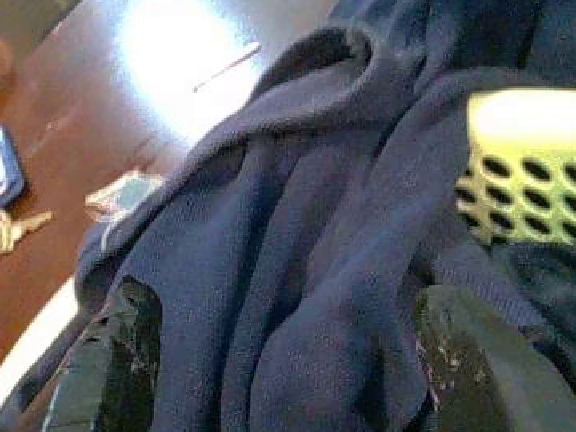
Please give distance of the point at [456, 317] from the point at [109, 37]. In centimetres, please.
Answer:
46.1 cm
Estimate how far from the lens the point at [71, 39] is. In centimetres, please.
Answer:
52.4 cm
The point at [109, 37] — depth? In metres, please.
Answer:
0.496 m
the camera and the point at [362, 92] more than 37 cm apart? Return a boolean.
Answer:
false
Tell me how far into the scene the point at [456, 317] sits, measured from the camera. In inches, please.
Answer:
3.6 in
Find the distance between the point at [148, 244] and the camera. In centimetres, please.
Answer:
17.8 cm
